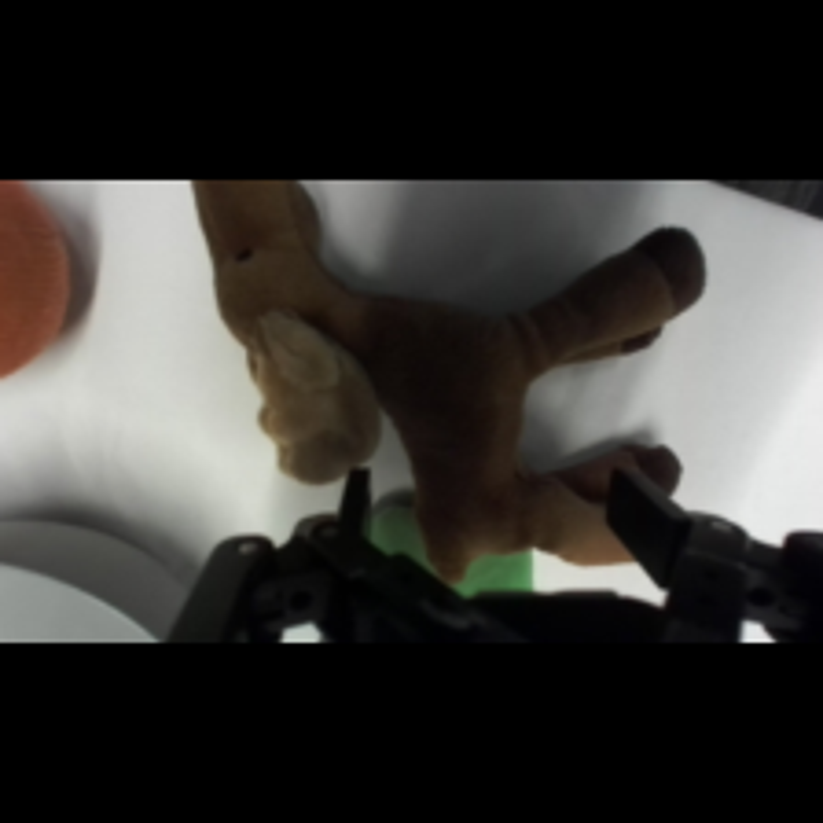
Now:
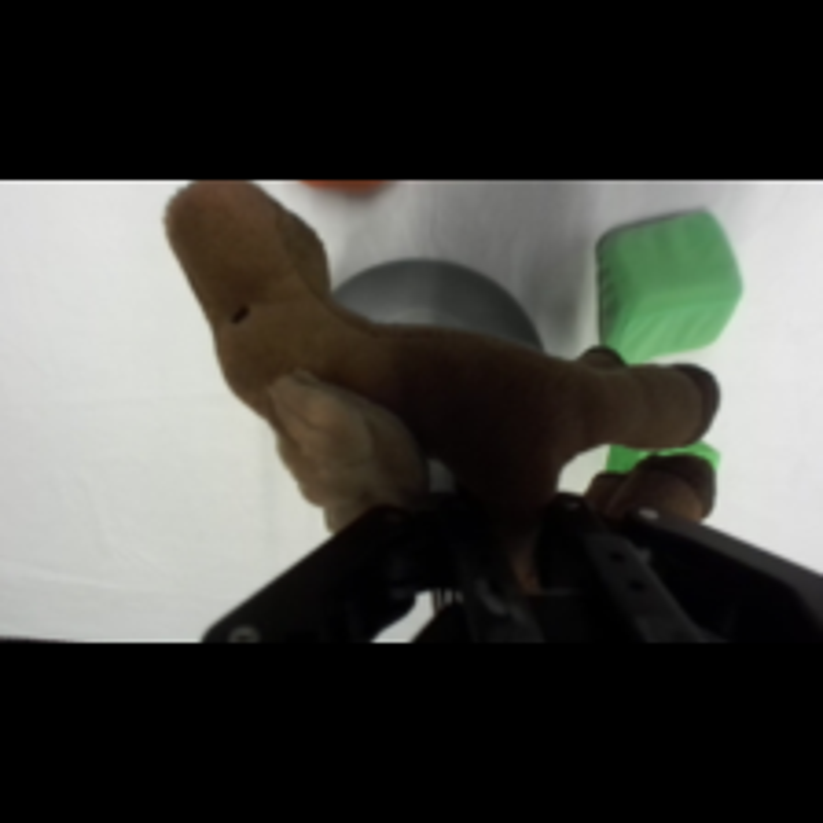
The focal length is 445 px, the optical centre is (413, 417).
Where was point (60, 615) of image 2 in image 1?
out of view
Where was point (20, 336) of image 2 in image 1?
out of view
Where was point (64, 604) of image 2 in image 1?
out of view
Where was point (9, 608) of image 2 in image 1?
out of view
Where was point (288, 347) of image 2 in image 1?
moved
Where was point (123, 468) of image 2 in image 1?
out of view
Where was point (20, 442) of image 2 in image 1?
out of view
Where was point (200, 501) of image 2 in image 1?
out of view
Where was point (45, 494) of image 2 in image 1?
out of view
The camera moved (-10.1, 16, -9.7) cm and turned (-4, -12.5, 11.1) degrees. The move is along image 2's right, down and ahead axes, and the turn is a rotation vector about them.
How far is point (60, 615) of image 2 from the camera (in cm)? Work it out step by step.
Same point in image 1: out of view, so can't triangulate
Estimated depth ≈ 48.2 cm
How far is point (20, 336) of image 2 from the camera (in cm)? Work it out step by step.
Same point in image 1: out of view, so can't triangulate
Estimated depth ≈ 37.5 cm
